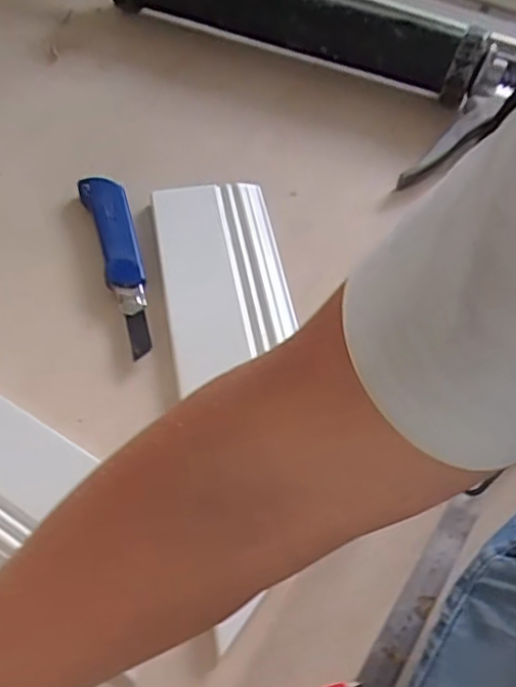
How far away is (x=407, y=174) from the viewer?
2.024 feet

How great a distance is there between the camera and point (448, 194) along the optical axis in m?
0.263

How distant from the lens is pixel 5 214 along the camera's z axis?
57.7 cm

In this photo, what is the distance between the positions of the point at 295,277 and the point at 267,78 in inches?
9.28

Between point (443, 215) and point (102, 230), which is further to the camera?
point (102, 230)

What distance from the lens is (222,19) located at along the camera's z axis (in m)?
0.702

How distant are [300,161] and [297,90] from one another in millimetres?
92

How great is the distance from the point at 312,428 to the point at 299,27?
0.550m

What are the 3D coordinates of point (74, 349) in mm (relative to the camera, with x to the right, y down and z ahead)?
(-143, 5, 491)

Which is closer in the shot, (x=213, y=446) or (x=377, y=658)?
(x=213, y=446)

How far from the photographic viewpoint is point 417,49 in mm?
670

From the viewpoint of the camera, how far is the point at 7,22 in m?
0.748

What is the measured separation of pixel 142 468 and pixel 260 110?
0.498 metres

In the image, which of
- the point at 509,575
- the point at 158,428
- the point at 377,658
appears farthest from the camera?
the point at 377,658

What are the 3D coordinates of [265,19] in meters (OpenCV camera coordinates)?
(0.003, -0.313, 0.689)

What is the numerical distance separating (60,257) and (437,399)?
1.250 ft

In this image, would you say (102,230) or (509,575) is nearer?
(509,575)

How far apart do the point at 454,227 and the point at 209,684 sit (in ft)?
0.934

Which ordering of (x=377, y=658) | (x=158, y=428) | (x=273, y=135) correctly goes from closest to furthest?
(x=158, y=428) → (x=377, y=658) → (x=273, y=135)

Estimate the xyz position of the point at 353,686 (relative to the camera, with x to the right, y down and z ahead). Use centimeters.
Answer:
(7.9, 28.4, 52.3)

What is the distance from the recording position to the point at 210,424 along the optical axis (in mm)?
281

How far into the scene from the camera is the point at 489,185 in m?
0.244

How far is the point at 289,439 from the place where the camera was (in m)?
0.262
